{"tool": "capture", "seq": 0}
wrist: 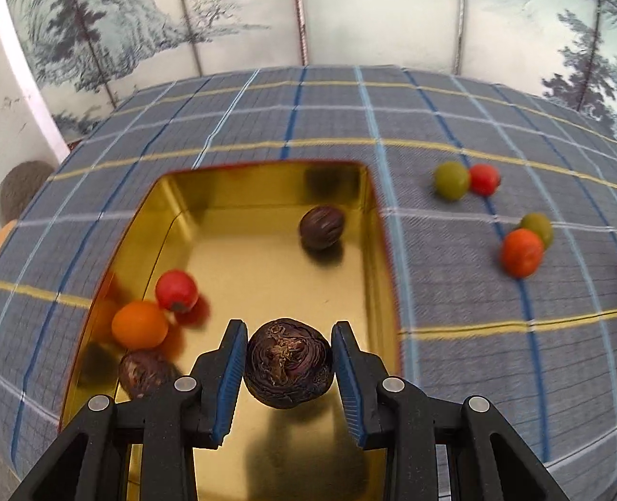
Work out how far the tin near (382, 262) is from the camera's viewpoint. Estimated at 16.8 centimeters.
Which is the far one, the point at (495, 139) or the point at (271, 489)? The more distant is the point at (495, 139).
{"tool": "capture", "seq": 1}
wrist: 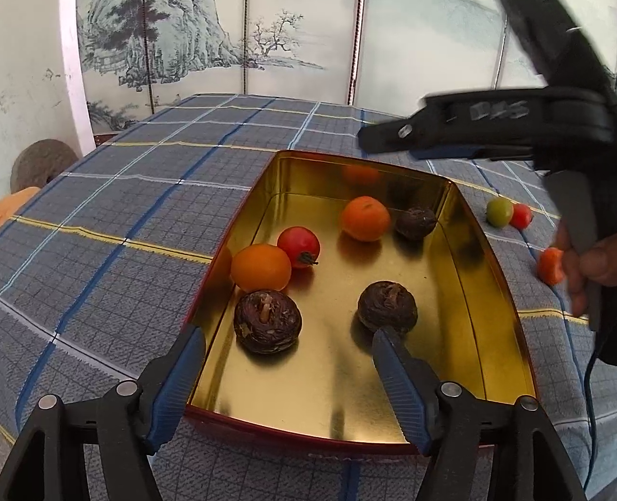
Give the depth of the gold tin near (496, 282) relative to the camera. Roughly 16.5 centimeters.
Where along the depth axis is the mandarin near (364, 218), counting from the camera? It's about 23.0 centimeters away.
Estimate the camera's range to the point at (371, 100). Depth: 88.4 centimeters.
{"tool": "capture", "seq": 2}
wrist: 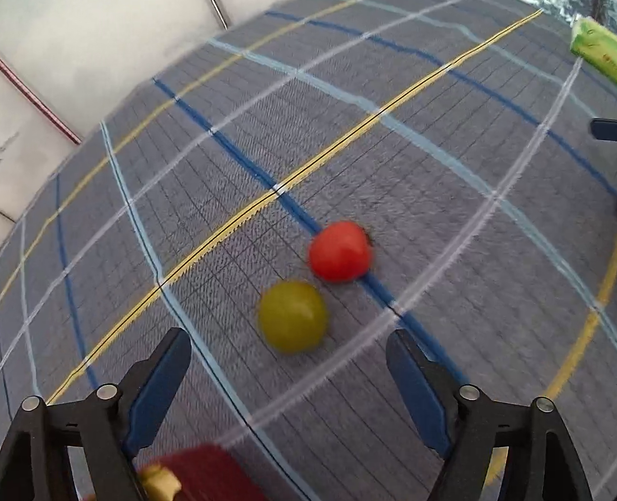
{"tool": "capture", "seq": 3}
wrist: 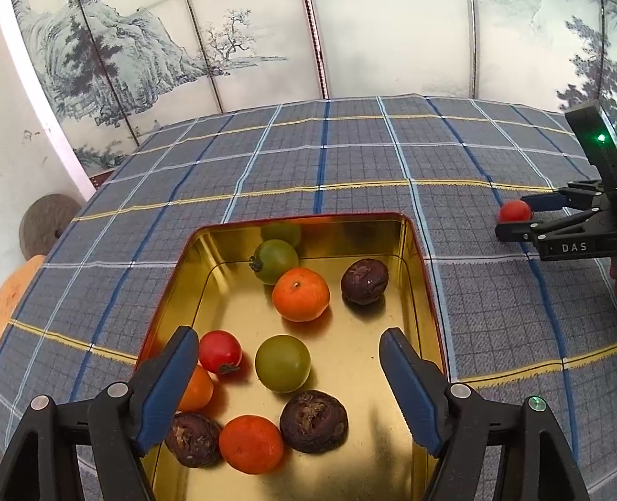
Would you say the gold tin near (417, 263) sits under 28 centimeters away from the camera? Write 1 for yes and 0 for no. 1
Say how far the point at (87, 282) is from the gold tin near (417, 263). About 35.3 centimeters apart.
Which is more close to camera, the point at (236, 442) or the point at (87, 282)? The closer one is the point at (236, 442).
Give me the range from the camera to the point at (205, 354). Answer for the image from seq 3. Its depth is about 17.7 centimeters.
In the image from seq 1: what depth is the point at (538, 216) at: The depth is 34.3 centimeters.
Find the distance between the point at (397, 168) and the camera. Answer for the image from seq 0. Estimated at 28.4 centimeters.
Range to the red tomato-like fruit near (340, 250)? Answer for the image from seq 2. Close to 14.5 centimeters.
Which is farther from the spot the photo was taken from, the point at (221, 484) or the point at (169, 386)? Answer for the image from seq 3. The point at (221, 484).
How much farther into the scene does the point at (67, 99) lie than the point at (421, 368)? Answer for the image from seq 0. Approximately 81.2 centimeters.
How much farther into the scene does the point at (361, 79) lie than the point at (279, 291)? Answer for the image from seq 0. It's 25.3 centimeters deeper.
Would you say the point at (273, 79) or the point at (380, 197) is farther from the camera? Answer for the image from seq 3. The point at (273, 79) is farther.
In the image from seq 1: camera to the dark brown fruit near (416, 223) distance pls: It's about 24.2 centimeters away.
